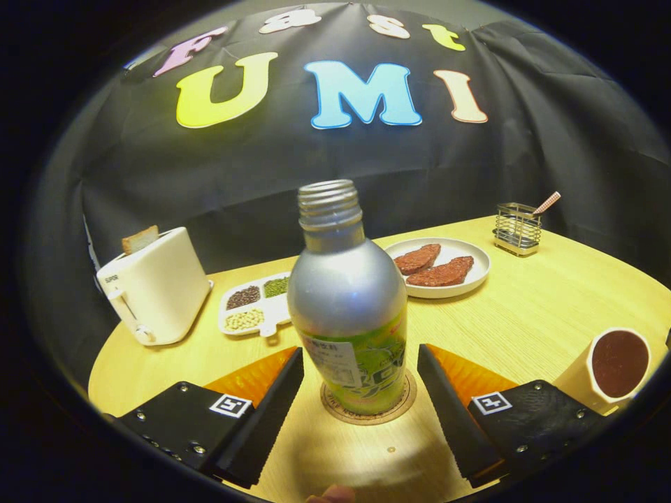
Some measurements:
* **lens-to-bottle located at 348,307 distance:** 9.1 cm.
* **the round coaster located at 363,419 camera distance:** 14.2 cm.
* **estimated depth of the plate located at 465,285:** 27.0 cm.
